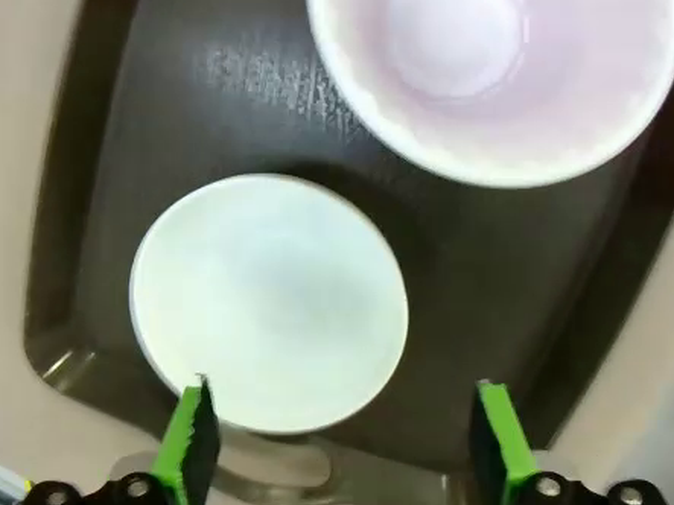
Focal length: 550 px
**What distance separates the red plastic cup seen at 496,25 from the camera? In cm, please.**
Estimated at 21.7 centimeters.

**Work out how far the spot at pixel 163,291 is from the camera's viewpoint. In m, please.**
0.220 meters, roughly.

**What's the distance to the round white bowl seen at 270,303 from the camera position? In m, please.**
It's about 0.219 meters away.

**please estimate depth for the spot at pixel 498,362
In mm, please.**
Roughly 280 millimeters.

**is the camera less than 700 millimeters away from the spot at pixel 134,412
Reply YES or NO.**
YES

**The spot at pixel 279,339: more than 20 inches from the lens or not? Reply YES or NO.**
NO

